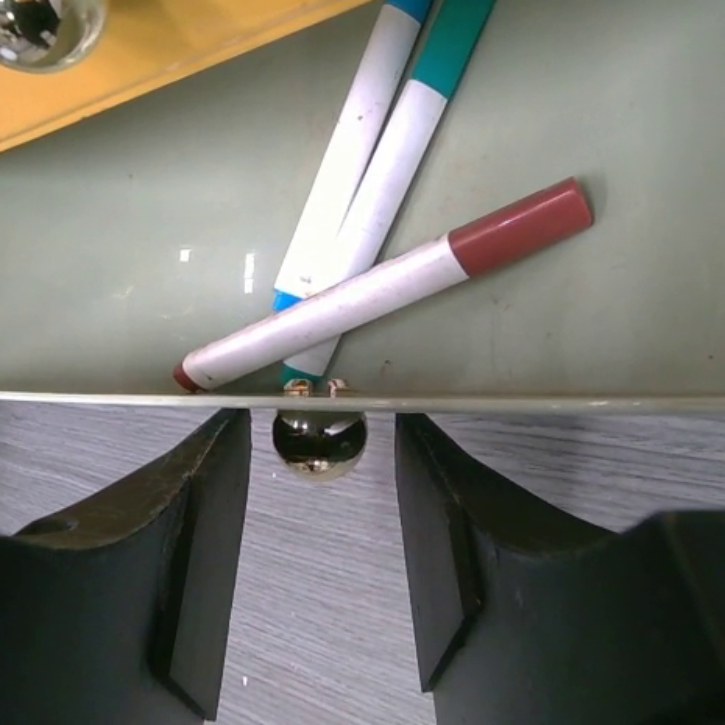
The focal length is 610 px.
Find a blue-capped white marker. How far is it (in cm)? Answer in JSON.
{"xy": [407, 7], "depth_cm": 16.7}
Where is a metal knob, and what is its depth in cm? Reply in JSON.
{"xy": [36, 24], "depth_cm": 8.1}
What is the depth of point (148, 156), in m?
0.202
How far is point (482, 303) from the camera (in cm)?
16.7
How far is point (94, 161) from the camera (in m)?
0.196
